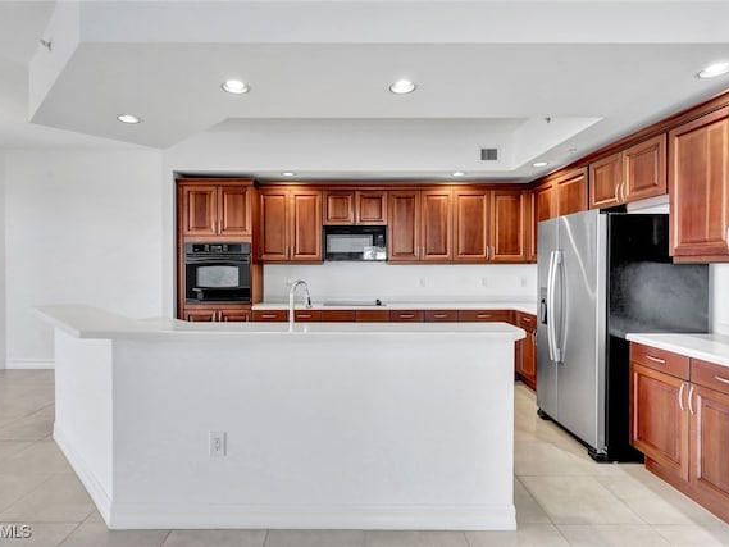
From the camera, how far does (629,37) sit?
6.70 feet

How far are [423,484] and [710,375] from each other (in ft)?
5.25

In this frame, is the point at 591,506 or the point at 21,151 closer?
the point at 591,506

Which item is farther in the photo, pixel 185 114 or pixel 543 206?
pixel 543 206

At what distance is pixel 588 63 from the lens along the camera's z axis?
2238 mm

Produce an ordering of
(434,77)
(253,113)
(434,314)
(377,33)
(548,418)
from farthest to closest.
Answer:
1. (434,314)
2. (548,418)
3. (253,113)
4. (434,77)
5. (377,33)

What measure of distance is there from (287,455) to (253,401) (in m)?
0.32

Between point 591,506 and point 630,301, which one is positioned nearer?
point 591,506

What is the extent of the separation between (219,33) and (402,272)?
3.93m

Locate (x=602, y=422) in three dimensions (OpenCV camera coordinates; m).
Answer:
(1.62, 1.01, 3.13)

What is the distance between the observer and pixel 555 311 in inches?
142

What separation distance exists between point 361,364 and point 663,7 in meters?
2.13

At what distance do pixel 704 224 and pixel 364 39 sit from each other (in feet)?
7.53

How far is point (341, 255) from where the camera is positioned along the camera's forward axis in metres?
5.14

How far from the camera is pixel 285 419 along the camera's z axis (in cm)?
227

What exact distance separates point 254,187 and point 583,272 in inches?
133

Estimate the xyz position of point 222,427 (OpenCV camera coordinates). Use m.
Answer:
(-0.72, 0.78, 2.27)

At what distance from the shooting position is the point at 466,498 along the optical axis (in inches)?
90.1

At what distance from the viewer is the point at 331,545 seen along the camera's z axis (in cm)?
211

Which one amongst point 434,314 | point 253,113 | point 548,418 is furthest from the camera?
point 434,314

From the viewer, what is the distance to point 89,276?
513cm

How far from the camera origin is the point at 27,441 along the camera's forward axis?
3.25m

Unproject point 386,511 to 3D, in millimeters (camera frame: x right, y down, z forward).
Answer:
(108, 1192, 2262)
